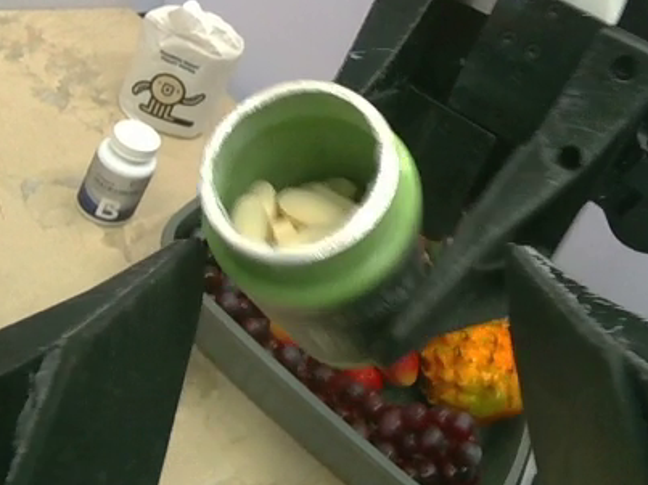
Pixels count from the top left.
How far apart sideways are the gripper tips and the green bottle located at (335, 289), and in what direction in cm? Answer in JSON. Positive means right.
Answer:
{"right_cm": -0.3}
